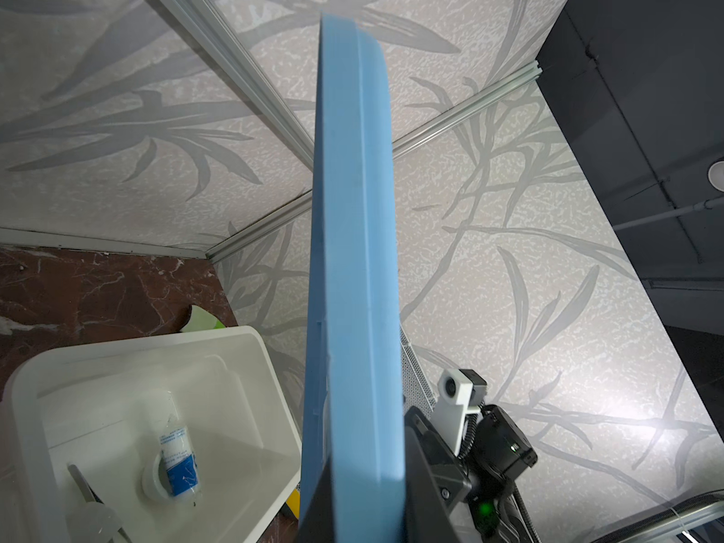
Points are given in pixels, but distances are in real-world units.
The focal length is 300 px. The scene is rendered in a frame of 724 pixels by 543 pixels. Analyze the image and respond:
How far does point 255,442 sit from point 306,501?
1.162ft

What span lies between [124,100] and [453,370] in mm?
483

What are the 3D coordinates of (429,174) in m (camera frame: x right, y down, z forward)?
(0.179, -0.236, 0.783)

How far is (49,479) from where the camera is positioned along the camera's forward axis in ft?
0.73

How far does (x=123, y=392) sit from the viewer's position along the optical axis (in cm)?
43.3

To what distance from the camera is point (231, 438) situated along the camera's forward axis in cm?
51.4

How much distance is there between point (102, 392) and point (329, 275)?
1.519ft

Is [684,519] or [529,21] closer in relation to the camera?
[529,21]

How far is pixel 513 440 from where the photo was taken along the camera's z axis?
0.37 metres

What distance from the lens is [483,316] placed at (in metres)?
0.76

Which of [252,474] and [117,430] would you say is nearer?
[117,430]

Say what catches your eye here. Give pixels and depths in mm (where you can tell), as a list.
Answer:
- bin (21, 376): 232 mm
- lid (353, 283)
- bottle (176, 456): 430 mm

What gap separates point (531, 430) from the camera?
0.74m

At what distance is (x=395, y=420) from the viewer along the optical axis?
0.198ft

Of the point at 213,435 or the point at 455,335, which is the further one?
the point at 455,335

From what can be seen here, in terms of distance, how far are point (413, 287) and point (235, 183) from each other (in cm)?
46.8

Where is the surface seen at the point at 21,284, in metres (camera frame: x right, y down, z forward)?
(-0.435, 0.015, 0.418)

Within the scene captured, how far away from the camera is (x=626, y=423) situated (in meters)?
0.70
